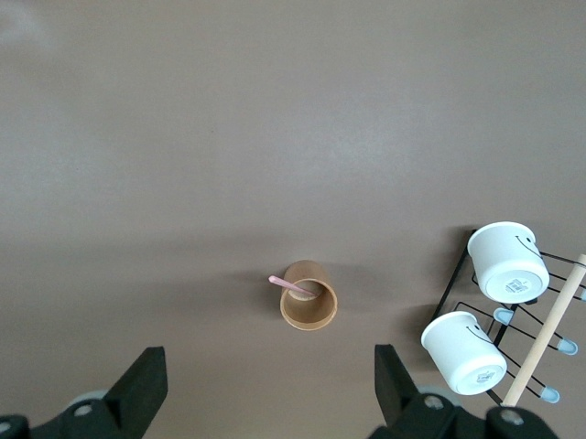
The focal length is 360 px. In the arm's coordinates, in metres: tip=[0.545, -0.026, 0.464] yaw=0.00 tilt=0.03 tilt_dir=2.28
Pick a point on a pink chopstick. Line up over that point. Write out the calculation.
Pink chopstick: pixel (293, 288)
Spot straight below the gripper: (292, 230)
Offset right in the picture ≈ 0.004 m
Offset up in the picture ≈ -0.068 m
Picture right, in the arm's axes = (cos(yaw), sin(yaw)) = (cos(0.00), sin(0.00)) = (1.000, 0.000)
Picture up, in the arm's axes = (-sin(yaw), cos(yaw)) = (0.000, 1.000)
Move = offset right × picture right + offset up × picture up = 0.004 × (1.000, 0.000) + (-0.068) × (0.000, 1.000) = (0.004, -0.068) m
Goal = tip + move = (0.545, -0.026) + (0.004, -0.068) = (0.549, -0.094) m
Distance to move = √(0.004² + (-0.068)²) = 0.068 m
Lined up to begin with (within 0.02 m)? 0.068 ≥ 0.02, so no
